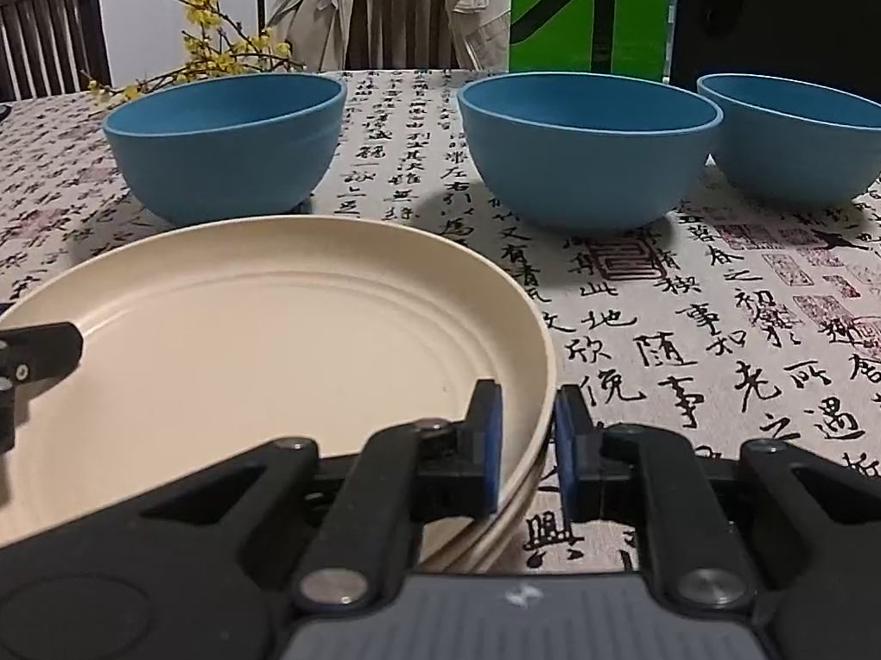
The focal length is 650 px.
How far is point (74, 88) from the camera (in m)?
1.058
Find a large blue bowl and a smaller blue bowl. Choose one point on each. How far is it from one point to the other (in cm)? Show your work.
Large blue bowl: at (579, 151), depth ≈ 30.1 cm
Smaller blue bowl: at (795, 143), depth ≈ 36.1 cm
Offset in the image plane ≈ 13.8 cm
Depth offset = 36.1 − 30.1 = 6.0 cm
Total distance = √(offset in the image plane² + depth offset²) = √(13.8² + 6.0²) = 15.0 cm
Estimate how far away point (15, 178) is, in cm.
43.1
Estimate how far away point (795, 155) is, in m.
0.366
